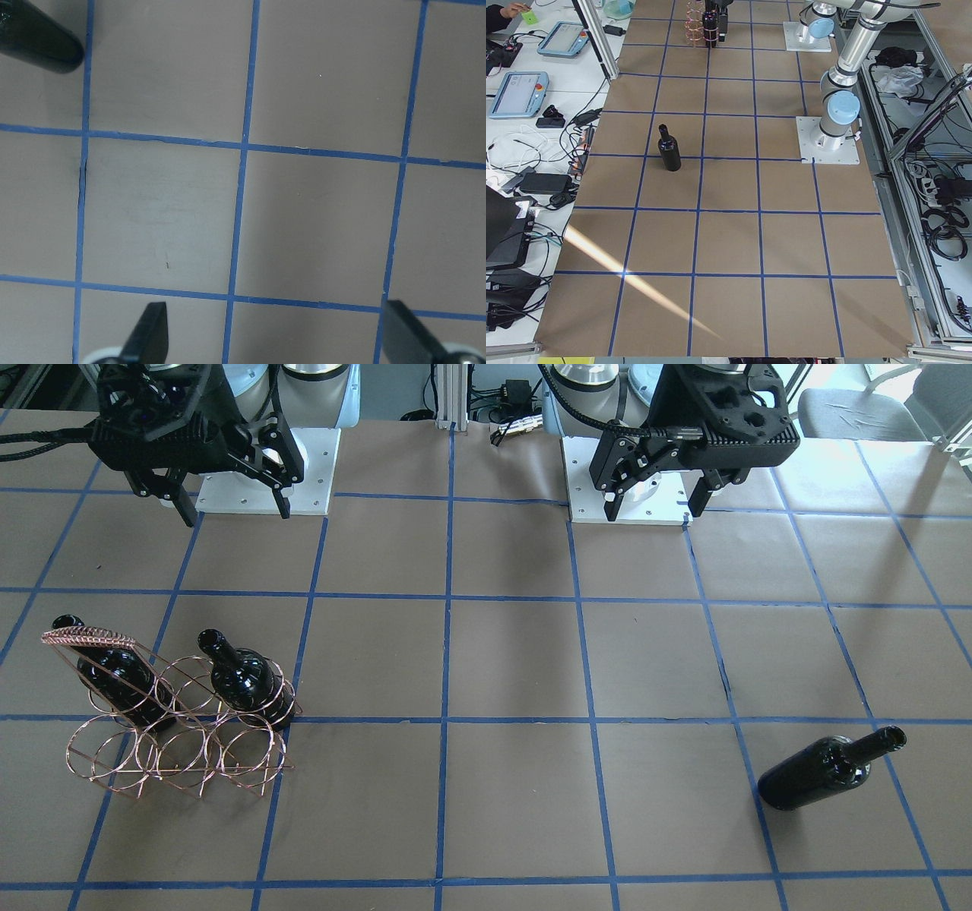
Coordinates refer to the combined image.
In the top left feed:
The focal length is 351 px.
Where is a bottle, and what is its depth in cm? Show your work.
Position in the image: (39, 42)
Opposite edges: (30, 63), (47, 16)
Size in the image = √((47 − 30)² + (63 − 16)²) = 50 px
Physical size ≈ 6.1 cm
Depth = focal length × physical size ÷ size in the image = 351 × 6.1 ÷ 50 = 42.8 cm
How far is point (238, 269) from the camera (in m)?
0.546
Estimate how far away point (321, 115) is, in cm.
52.3
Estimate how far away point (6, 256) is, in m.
0.547
